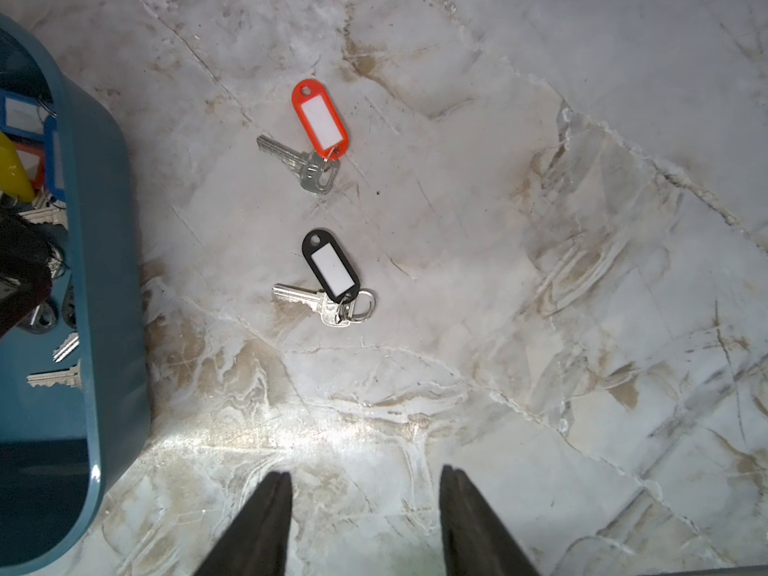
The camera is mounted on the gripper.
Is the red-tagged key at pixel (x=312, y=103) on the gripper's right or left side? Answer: left
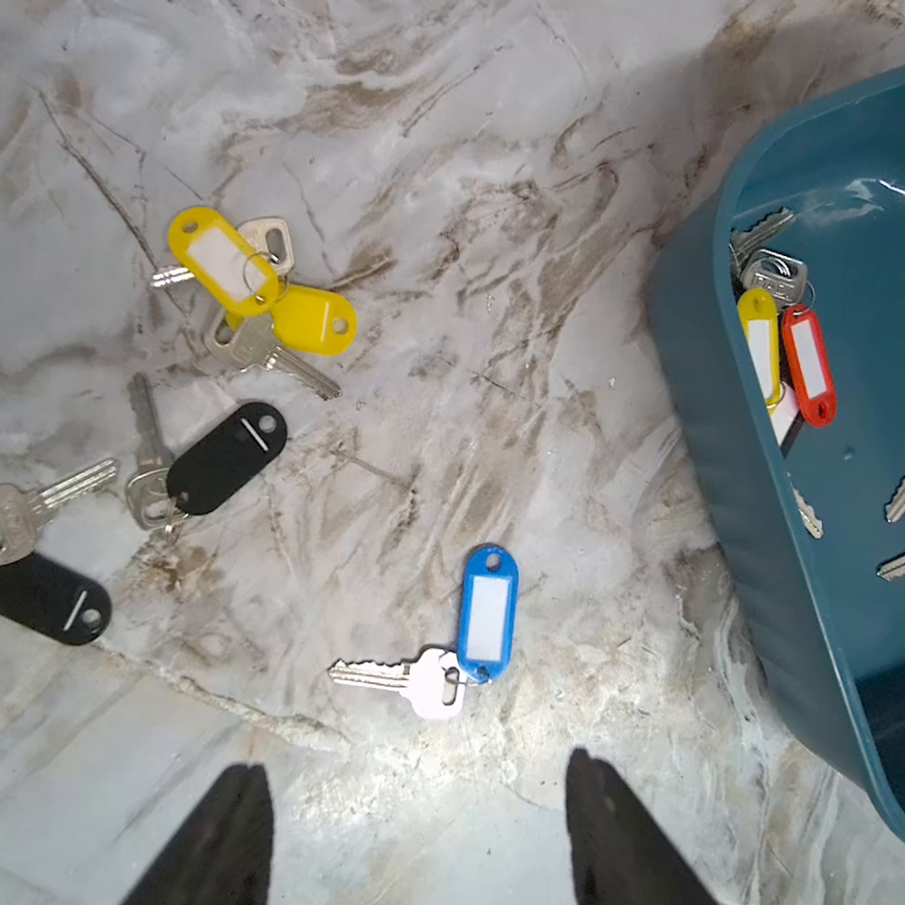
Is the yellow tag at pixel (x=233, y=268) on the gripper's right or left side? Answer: left
